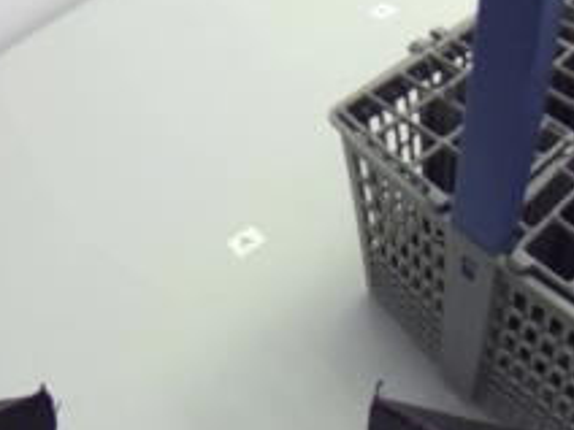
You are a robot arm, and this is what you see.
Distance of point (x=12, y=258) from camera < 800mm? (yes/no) yes
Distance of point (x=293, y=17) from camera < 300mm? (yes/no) no
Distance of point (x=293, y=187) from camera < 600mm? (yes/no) yes
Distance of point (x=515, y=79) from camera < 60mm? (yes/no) no
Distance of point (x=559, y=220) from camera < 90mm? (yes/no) no
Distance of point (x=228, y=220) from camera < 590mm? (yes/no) yes
